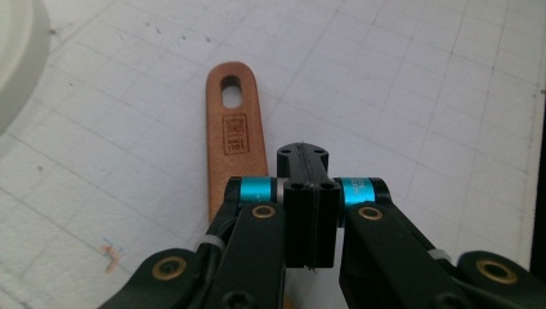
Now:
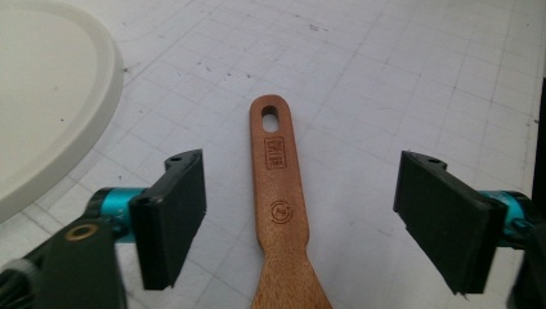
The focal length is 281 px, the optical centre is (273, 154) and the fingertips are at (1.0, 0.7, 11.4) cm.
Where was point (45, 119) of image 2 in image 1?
out of view
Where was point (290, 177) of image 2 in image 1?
[253, 164]
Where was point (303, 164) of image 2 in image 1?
[271, 147]
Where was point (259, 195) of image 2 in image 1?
[214, 188]
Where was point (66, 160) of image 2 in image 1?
out of view
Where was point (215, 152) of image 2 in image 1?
[164, 134]
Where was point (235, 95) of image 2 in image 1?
[190, 63]
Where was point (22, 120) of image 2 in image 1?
out of view
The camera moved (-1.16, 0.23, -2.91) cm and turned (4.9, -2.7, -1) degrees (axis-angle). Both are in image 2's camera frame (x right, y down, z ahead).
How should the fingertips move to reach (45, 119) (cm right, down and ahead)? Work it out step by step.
In image 1: out of view, so can't triangulate
Estimated depth ≈ 16.5 cm
Right of the camera ≈ -13.6 cm
Down from the camera ≈ -2.1 cm
Offset = (right, down, depth) - fingertips = (-13.6, -2.1, 16.5) - (1.0, 0.7, 11.4) = (-14.6, -2.8, 5.1) cm
If I closed now, would that point be between the fingertips? no
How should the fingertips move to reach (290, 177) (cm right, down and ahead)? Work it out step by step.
In image 1: (253, 164)
Lens distortion: small
Corrected for the turn = (253, 164) rotated by (-4.9, 2.7, 1) degrees = (266, 188)
Parallax in x = 266 - 290 = -24 px
Pixels from centre = 266 - 273 = -7 px
Depth = (focal length * move right - pixels from centre * move ahead) / parallax = (281 * (-1.16) - (-7) * (-2.91)) / (-24) = (-325.96 - 20.37) / (-24) = -346.33 / (-24) = 14.4 cm
Right of the camera = (x - centre x) * depth / focal length = (290 - 273) * 14.4 / 281 = 0.9 cm
Down from the camera = (y - centre y) * depth / focal length = (177 - 154) * 14.4 / 281 = 1.2 cm
Offset = (right, down, depth) - fingertips = (0.9, 1.2, 14.4) - (1.0, 0.7, 11.4) = (-0.1, 0.5, 3.0) cm
If I closed now, would that point be between the fingertips? no
